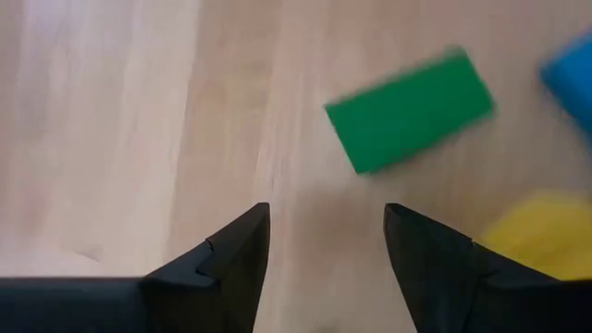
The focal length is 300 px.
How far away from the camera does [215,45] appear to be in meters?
0.160

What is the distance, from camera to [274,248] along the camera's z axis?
14.9 cm

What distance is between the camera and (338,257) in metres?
0.140

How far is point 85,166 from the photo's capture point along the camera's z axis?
0.183 metres

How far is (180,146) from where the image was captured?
165 mm

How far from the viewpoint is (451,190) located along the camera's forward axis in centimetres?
12.7

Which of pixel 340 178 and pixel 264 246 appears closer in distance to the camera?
pixel 264 246

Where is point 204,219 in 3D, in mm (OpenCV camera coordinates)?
(-50, 27, 160)

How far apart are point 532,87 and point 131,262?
0.709 ft

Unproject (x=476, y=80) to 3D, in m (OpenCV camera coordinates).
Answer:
(0.070, -0.035, 0.116)

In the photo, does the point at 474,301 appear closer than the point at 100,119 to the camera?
Yes

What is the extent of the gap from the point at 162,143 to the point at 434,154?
141mm

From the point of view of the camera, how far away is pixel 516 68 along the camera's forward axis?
0.121 meters

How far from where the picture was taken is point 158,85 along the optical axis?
0.169m

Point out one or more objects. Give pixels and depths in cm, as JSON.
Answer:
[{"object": "green block", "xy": [413, 110], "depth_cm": 11.8}, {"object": "yellow block", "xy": [542, 230], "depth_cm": 10.5}]

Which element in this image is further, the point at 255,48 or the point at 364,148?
the point at 255,48

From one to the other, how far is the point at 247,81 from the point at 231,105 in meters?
0.015

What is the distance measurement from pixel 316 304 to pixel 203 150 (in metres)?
0.098
